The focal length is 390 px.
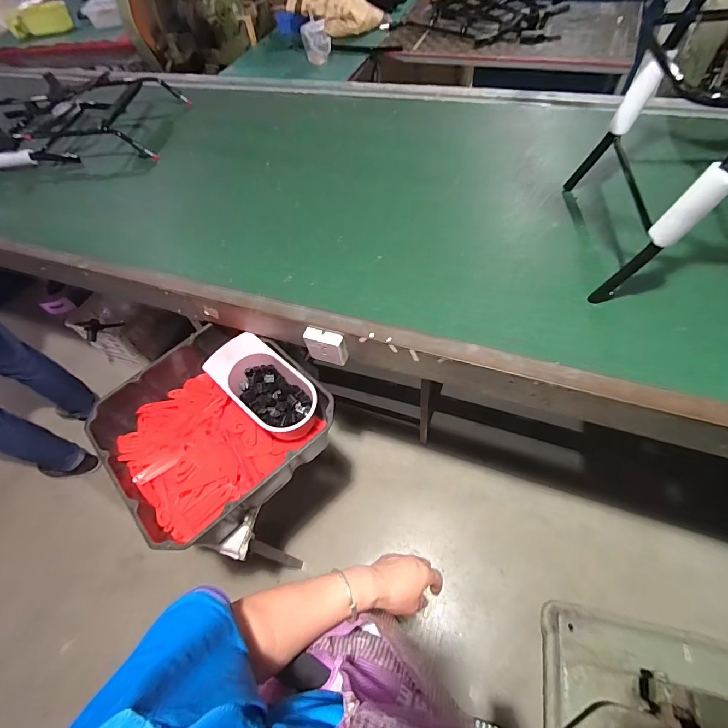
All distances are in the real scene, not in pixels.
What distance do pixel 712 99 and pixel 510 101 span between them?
854 mm

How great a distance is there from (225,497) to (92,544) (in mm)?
1003

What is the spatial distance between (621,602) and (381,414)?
0.97m

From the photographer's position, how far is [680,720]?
90.1cm

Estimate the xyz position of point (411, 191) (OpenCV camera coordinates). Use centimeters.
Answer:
(13.5, -49.4, 110.9)

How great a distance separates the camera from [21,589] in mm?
1336

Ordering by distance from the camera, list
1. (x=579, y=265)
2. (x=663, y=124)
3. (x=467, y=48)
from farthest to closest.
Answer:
(x=467, y=48) → (x=663, y=124) → (x=579, y=265)

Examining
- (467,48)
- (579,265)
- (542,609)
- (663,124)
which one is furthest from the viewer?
(467,48)

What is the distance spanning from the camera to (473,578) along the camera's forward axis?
4.138 ft

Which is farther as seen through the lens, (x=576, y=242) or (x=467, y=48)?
(x=467, y=48)

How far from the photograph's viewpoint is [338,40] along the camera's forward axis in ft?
5.20

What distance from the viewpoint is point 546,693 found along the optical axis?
1.08m

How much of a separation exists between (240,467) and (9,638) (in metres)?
1.22

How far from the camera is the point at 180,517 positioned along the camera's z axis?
0.79 m

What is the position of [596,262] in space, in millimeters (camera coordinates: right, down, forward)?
(513, -224, 855)

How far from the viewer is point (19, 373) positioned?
3.835 feet

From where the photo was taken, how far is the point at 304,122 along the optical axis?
1238 millimetres

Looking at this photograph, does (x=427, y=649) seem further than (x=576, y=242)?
Yes

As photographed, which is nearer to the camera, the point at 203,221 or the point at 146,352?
the point at 203,221

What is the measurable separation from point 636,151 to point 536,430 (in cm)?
91.3

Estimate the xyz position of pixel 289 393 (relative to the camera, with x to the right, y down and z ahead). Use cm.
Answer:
(-17.6, 7.1, 92.0)

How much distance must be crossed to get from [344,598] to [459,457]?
104.9cm

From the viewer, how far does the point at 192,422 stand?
909mm
